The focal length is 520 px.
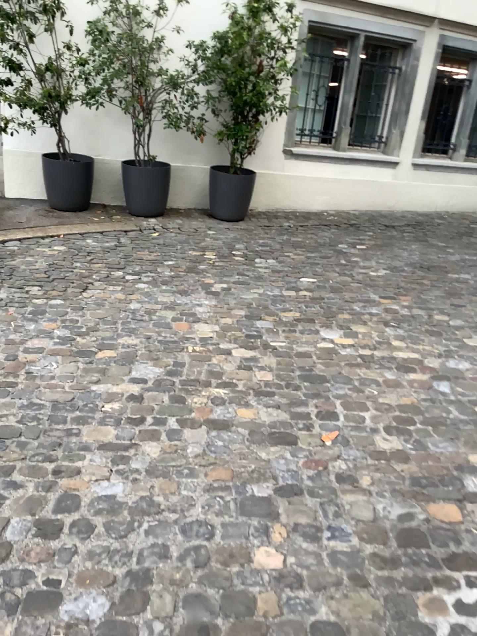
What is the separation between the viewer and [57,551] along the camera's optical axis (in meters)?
1.57

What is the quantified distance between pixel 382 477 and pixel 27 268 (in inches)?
120

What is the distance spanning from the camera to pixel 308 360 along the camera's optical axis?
2.85m

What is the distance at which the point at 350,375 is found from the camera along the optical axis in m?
2.73

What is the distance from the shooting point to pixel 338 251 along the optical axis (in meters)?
5.00

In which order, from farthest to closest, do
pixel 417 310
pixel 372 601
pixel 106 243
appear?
pixel 106 243
pixel 417 310
pixel 372 601

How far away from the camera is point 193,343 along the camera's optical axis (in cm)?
294

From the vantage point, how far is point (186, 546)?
1.61 m

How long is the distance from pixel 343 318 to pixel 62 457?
2064 mm

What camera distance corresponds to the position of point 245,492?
6.08ft

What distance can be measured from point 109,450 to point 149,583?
639mm

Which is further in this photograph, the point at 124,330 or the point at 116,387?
the point at 124,330

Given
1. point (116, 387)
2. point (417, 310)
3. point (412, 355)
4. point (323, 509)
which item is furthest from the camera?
point (417, 310)

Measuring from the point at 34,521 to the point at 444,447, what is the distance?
1.60 meters

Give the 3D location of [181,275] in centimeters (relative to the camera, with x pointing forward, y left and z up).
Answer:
(400, 43, 27)

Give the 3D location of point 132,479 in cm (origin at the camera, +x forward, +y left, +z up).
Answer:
(188, 38, -60)

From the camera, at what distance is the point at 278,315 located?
3391 mm

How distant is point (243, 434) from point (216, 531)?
0.54 metres

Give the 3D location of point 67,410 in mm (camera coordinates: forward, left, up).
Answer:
(2254, 733, -425)

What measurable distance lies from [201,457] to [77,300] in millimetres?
1768

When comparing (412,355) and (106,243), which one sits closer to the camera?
(412,355)

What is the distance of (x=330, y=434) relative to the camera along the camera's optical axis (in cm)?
222
